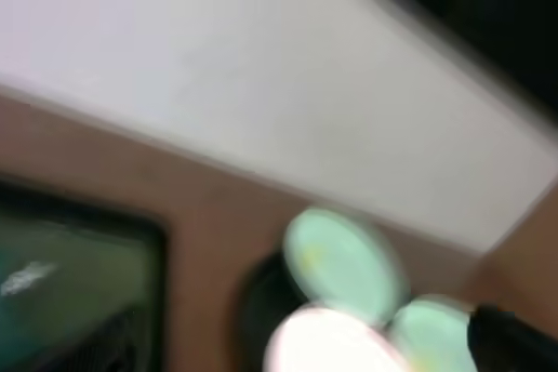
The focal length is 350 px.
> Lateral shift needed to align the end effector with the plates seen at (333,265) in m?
right by 0.034
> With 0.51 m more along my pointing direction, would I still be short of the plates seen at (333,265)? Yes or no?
No.
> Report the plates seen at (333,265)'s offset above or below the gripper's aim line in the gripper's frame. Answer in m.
down by 0.235
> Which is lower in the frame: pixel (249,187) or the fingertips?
The fingertips.
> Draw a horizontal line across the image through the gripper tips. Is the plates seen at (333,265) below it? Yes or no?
No.
